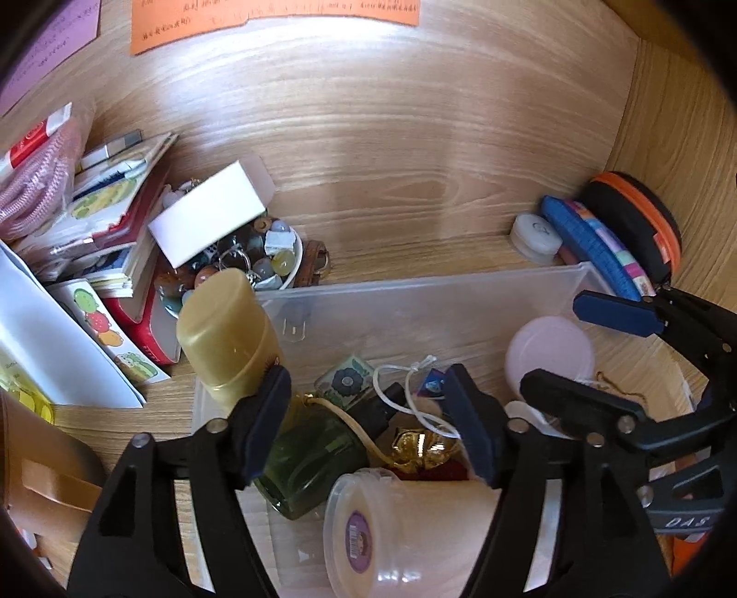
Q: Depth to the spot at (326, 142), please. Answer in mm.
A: 194 millimetres
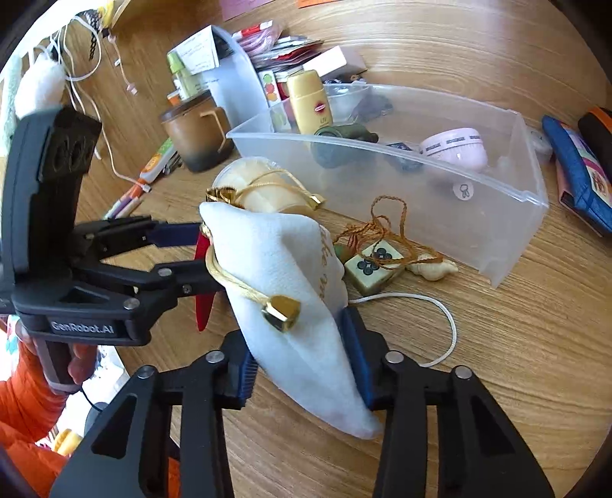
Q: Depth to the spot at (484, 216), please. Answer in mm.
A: 101 millimetres
